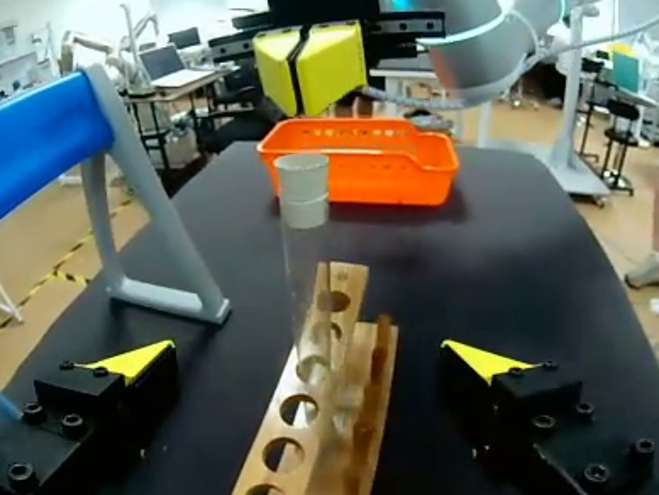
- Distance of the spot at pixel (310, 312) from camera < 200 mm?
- yes
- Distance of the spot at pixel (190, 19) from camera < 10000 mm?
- yes
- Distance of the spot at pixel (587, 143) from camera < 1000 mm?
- no
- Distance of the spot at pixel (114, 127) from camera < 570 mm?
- yes
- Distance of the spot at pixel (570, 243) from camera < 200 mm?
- no
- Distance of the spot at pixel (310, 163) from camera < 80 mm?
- no
